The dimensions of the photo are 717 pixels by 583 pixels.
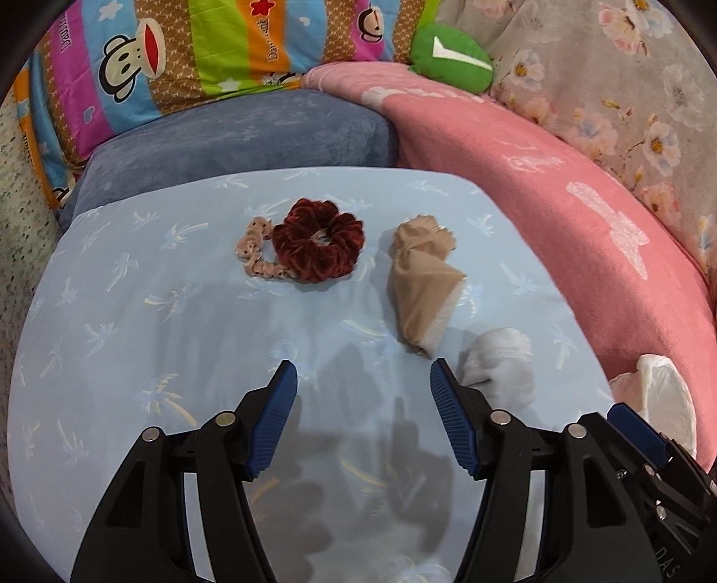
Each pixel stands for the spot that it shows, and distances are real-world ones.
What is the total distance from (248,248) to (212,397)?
126 millimetres

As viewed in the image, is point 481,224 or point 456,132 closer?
point 481,224

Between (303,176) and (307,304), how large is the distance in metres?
0.195

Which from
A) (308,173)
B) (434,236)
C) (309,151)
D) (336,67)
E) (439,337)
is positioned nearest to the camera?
(439,337)

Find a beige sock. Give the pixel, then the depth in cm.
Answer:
(422,288), 18.4 cm

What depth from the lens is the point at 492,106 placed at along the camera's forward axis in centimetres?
67.9

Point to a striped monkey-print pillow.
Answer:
[178, 50]

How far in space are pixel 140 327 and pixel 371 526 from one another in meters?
0.226

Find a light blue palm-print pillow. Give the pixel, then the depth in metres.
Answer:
(178,314), 0.185 metres

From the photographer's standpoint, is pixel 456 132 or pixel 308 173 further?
pixel 456 132

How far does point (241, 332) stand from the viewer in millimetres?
187

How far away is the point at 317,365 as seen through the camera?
181 mm

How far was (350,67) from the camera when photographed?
25.98 inches

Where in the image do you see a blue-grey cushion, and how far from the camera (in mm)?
[268,129], 449 mm

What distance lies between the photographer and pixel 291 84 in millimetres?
679

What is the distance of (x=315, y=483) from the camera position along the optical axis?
0.438ft

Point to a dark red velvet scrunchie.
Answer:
(318, 243)

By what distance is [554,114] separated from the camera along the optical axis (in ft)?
2.251

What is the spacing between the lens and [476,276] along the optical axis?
256 millimetres

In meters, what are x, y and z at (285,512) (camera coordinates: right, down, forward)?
(-0.046, 0.129, 0.119)

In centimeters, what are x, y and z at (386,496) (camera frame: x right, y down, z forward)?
(1.4, 12.3, 13.3)

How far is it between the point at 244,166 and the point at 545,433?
0.516m

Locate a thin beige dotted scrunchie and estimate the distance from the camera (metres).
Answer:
[252,251], 0.220 metres
